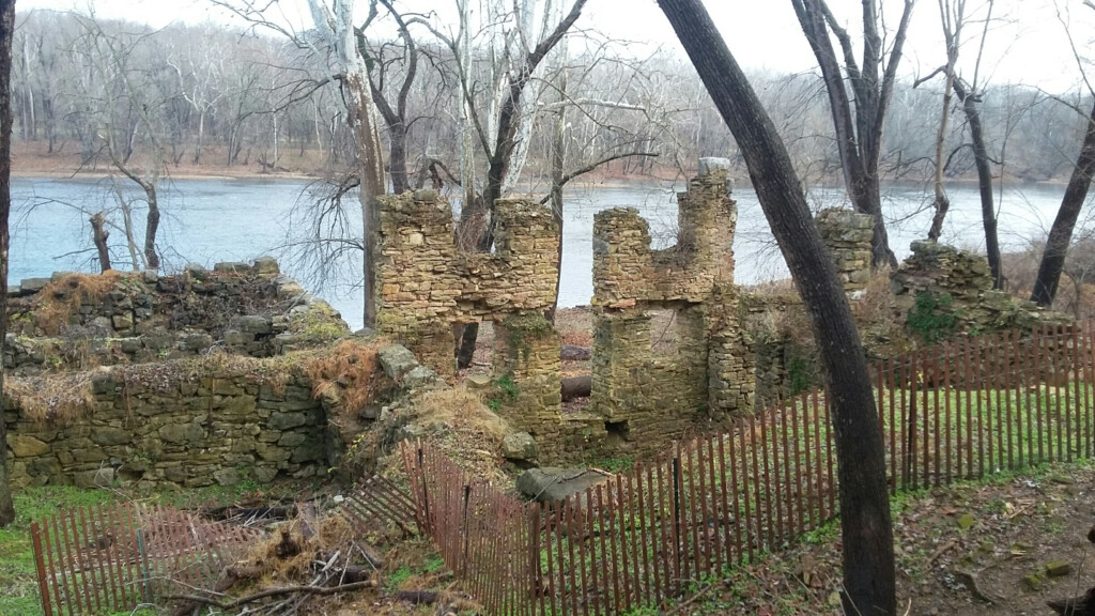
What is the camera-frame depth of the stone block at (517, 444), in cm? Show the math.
Edges: (501, 446), (537, 446)
Real span parallel to the image plane ≈ 35.1 cm
Span in pixels = 537 - 501 = 36 px
Focal length ≈ 860 px
Depth = focal length × real span / span in pixels = 860 × 35.1 / 36 = 838.5 cm
